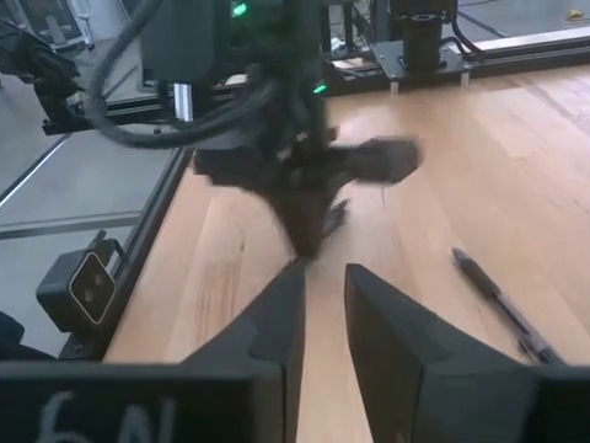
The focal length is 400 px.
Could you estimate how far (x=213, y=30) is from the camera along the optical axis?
0.661 feet

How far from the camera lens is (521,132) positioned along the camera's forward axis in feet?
1.560

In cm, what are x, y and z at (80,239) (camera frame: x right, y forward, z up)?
(-107.9, 199.6, -8.9)

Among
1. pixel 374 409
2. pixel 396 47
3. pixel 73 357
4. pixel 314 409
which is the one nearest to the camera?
pixel 374 409

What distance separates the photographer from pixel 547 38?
683mm

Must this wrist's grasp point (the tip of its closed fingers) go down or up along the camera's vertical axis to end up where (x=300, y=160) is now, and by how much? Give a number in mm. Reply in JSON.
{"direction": "up", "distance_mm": 61}

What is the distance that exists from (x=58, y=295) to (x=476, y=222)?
338mm

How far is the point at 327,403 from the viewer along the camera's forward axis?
24.4 centimetres

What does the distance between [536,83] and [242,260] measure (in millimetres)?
513

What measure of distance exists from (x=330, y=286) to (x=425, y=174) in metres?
0.187

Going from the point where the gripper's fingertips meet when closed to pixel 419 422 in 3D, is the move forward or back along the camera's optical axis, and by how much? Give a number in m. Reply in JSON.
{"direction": "back", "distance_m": 0.048}

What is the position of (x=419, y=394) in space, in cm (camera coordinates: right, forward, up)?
(1.9, 6.1, -2.6)

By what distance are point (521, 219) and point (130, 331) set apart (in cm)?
34.0

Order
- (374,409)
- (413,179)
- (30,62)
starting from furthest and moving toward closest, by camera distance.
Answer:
(30,62) > (413,179) > (374,409)

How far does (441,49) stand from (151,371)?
74.2 cm

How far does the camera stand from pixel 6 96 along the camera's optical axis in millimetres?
4509

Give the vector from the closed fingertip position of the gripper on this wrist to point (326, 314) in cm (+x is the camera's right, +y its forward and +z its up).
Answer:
(1.4, 18.9, -5.1)

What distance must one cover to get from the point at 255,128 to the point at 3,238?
2.432m

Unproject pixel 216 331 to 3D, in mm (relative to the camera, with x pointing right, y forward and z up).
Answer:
(-59, 300, -82)

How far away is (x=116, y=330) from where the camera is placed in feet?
1.030

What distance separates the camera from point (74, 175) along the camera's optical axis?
2.619 m

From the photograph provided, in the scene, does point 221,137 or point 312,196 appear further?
point 312,196

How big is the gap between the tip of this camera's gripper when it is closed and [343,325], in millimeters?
189

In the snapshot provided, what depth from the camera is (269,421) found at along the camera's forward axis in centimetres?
4.1

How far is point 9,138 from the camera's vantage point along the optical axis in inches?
132.56

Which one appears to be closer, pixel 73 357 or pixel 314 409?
pixel 314 409

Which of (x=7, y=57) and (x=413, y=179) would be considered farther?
(x=7, y=57)
